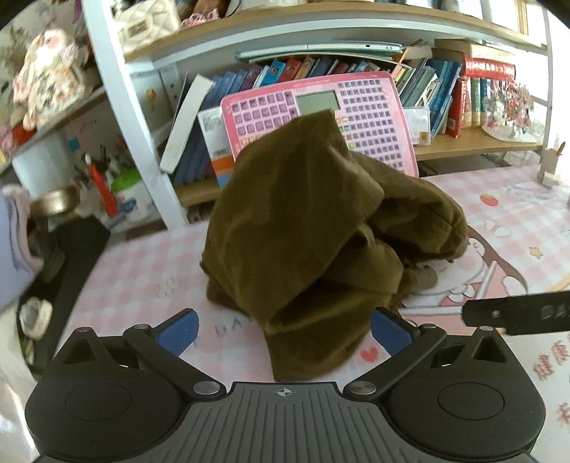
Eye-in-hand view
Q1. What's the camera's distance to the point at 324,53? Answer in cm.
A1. 35.2cm.

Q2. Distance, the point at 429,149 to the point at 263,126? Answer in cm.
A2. 33.8cm.

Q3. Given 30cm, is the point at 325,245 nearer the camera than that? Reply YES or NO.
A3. YES.

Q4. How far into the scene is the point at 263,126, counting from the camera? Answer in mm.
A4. 404mm.

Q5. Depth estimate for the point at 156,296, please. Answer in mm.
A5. 351mm.

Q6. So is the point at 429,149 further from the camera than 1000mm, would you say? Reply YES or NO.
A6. NO.

